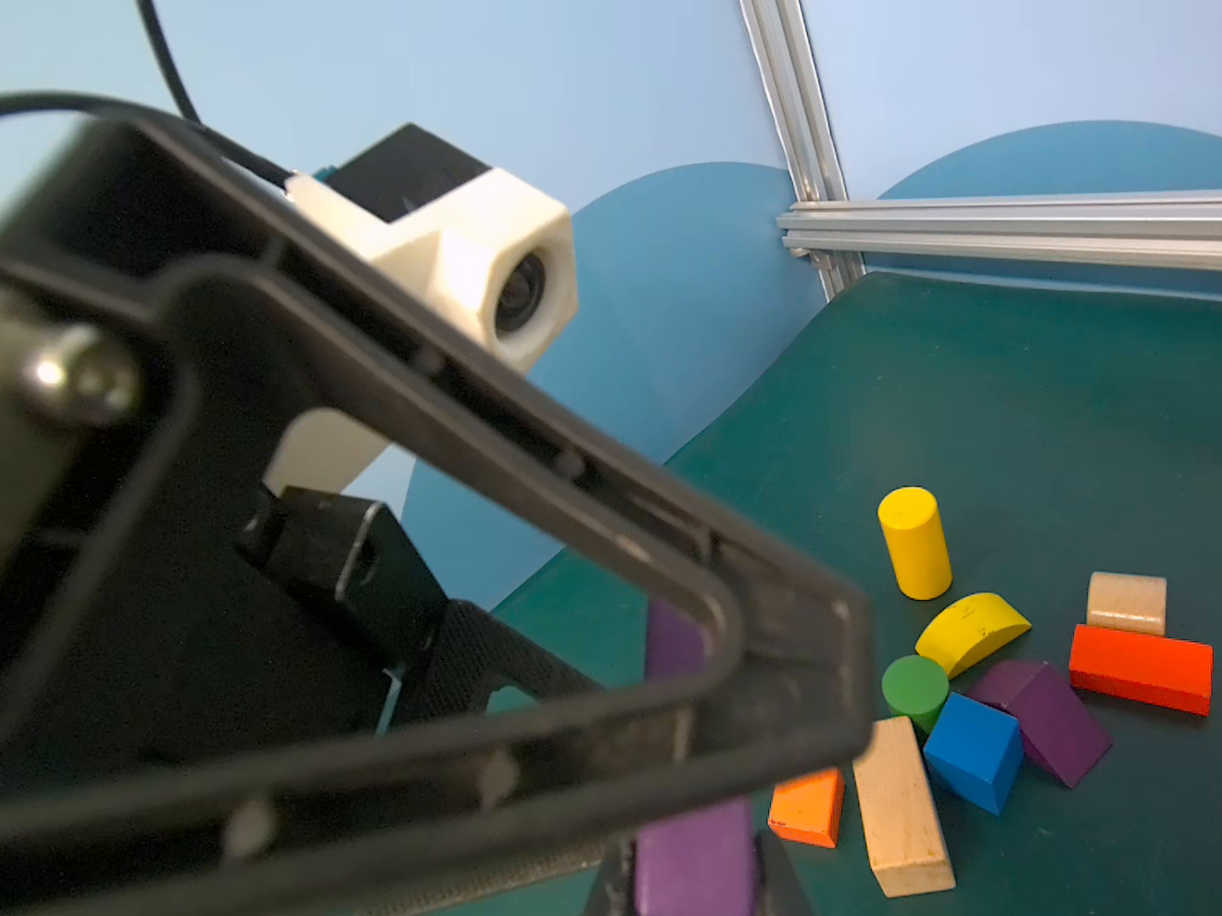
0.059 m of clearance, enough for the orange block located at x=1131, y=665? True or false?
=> true
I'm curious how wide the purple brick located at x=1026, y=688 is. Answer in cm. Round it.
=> ~3 cm
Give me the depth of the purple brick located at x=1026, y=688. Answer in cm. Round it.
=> ~27 cm
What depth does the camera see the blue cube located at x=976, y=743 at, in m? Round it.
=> ~0.27 m
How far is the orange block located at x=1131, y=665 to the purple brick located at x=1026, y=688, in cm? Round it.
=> ~5 cm
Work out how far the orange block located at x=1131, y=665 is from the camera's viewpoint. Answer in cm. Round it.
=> ~28 cm
